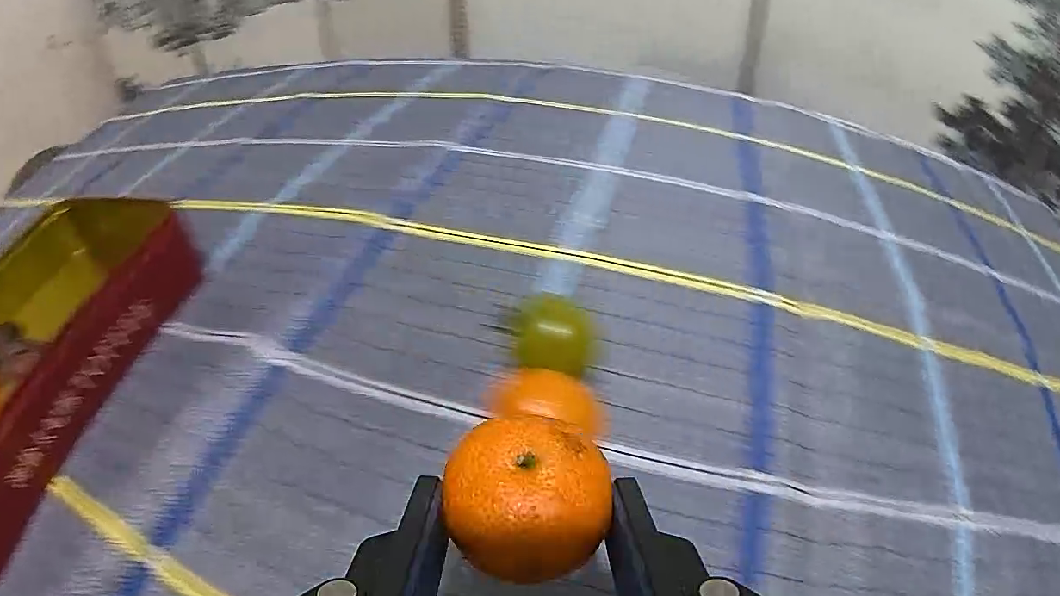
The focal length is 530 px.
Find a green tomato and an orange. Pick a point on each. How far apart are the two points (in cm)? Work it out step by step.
Green tomato: pixel (554, 333), depth ~ 19.4 cm
Orange: pixel (525, 485), depth ~ 10.1 cm
Offset in the image plane ~ 3.5 cm
Depth offset = 19.4 - 10.1 = 9.3 cm
Distance = sqrt(offset in the image plane**2 + depth offset**2) = sqrt(3.5**2 + 9.3**2) = 9.9 cm
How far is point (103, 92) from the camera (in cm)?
124.2
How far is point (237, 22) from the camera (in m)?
1.05
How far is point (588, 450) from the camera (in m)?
0.11
